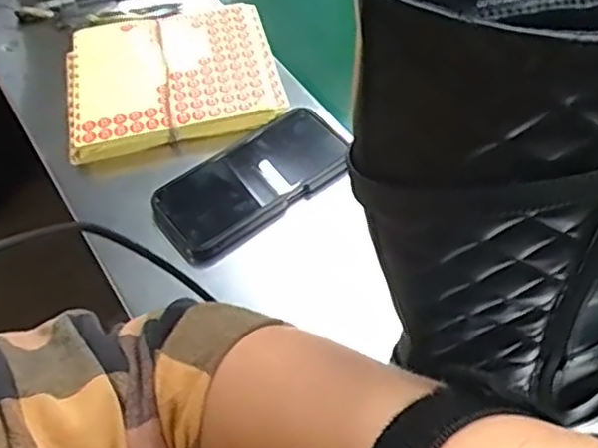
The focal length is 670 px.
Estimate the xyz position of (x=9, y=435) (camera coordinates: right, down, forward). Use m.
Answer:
(-0.101, 0.074, 0.240)

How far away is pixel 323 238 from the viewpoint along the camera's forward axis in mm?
615

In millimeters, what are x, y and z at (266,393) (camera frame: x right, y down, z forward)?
(-12, 63, 250)

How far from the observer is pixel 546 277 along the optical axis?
267 mm

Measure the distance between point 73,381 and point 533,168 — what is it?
0.19 meters

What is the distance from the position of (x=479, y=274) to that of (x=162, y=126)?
39.4 centimetres

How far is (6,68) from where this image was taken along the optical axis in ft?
2.23

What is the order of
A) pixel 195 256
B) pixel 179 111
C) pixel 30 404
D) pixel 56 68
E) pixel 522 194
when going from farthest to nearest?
pixel 56 68 → pixel 179 111 → pixel 195 256 → pixel 30 404 → pixel 522 194

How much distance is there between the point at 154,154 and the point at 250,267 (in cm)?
13.8

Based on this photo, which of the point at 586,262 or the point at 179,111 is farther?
the point at 179,111

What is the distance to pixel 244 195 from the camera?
56.4 centimetres

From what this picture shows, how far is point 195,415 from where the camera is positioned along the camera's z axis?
0.26 metres

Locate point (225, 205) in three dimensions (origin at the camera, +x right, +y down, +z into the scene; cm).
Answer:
(-6.1, -1.5, 56.1)

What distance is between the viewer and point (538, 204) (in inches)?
8.94

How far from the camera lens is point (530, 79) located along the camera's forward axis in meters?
0.18

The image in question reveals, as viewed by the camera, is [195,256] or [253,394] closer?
[253,394]

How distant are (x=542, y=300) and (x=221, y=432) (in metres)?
0.14

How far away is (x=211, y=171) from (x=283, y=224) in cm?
7.6

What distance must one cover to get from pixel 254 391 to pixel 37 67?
1.803 ft

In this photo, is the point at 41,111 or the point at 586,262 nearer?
the point at 586,262

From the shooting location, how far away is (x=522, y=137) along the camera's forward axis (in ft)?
0.65

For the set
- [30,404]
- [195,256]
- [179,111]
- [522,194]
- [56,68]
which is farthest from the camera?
[56,68]

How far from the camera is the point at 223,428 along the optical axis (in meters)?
0.25
